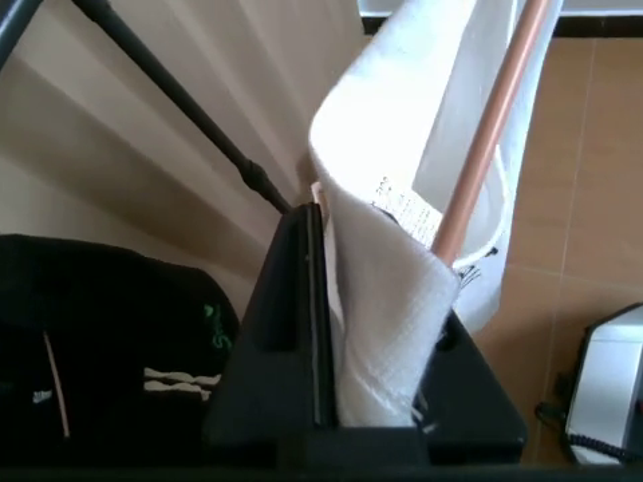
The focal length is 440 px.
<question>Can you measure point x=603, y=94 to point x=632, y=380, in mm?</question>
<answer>Around 912 mm.</answer>
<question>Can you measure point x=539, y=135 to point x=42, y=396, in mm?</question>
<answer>Around 1471 mm.</answer>
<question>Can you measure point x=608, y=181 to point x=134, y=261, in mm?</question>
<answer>Around 1329 mm.</answer>
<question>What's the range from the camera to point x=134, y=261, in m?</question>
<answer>Around 0.622 m.</answer>
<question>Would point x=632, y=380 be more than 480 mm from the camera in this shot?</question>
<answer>Yes.</answer>
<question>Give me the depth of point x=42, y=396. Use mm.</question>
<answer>Around 410 mm.</answer>
